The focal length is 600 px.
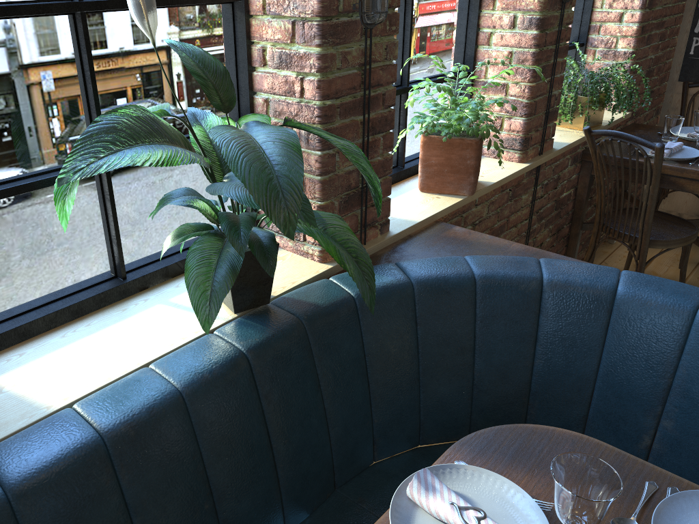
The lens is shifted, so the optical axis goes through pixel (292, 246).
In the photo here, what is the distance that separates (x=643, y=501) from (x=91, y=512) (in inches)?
38.3

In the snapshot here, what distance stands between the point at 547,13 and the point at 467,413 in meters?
1.54

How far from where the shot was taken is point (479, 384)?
1.61 m

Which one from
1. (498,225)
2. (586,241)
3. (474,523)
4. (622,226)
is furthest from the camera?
(586,241)

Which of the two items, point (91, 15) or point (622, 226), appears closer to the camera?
point (91, 15)

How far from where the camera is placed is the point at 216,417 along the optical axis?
3.96ft

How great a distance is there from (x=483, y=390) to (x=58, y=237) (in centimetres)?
115

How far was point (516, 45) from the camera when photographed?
2.30 metres

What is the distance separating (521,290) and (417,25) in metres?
1.10

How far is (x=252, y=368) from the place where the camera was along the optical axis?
50.6 inches

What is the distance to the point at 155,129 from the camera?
1107 millimetres

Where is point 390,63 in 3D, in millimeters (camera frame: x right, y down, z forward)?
(266, -499, 1636)

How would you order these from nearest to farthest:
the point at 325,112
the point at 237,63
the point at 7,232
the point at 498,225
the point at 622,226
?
the point at 7,232 → the point at 325,112 → the point at 237,63 → the point at 498,225 → the point at 622,226

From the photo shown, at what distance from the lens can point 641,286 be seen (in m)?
1.48

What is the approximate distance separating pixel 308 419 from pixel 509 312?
601mm

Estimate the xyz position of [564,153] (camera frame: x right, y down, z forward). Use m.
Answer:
(1.25, -0.43, 2.75)

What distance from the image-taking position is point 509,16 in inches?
89.7

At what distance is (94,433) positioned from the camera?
106 centimetres

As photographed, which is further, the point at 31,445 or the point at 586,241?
the point at 586,241

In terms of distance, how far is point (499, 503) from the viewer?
1084mm

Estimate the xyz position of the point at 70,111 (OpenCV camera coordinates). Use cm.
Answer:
(-48, -29, 131)

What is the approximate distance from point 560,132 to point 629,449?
1.77m
